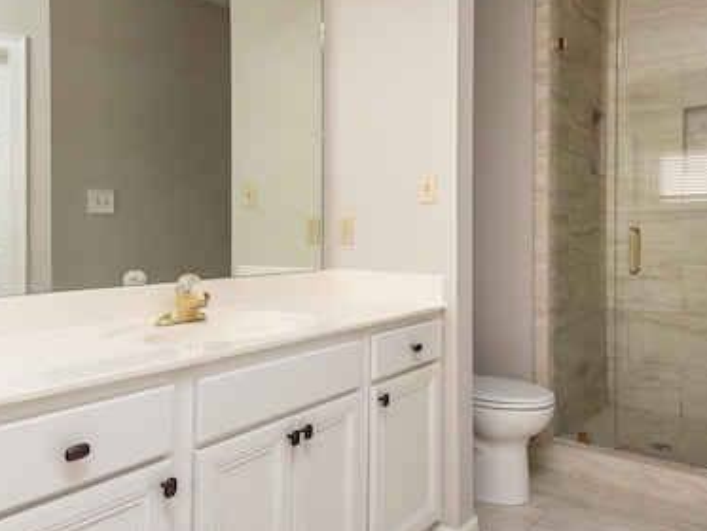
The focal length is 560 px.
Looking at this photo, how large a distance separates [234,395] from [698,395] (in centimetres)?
287

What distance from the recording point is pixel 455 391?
190 cm

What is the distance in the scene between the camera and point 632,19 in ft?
10.2

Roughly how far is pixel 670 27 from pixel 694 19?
128 mm

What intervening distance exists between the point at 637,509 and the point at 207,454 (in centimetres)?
183

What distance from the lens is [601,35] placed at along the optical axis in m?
3.12

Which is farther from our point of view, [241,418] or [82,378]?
[241,418]

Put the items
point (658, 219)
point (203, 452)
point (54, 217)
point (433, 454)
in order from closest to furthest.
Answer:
1. point (203, 452)
2. point (54, 217)
3. point (433, 454)
4. point (658, 219)

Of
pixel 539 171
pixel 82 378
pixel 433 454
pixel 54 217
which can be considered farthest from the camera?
pixel 539 171

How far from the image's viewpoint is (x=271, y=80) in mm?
2023

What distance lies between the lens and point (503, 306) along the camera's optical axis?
2.67 m

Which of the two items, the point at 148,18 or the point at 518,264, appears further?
the point at 518,264

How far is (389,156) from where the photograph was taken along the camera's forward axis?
6.61ft

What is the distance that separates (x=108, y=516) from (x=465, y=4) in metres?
1.78

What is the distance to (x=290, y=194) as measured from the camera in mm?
2079

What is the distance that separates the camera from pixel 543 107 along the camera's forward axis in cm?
253

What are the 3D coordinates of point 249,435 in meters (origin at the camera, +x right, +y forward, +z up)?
(-0.22, 1.25, -0.37)

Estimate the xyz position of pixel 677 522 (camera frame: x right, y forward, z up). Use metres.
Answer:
(1.25, 2.02, -0.99)

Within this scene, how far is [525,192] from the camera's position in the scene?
2.60 m

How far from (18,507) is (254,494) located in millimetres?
483

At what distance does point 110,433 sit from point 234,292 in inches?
34.7

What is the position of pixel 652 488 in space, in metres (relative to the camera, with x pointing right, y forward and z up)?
(1.26, 2.22, -0.94)

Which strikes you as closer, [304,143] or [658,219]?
[304,143]
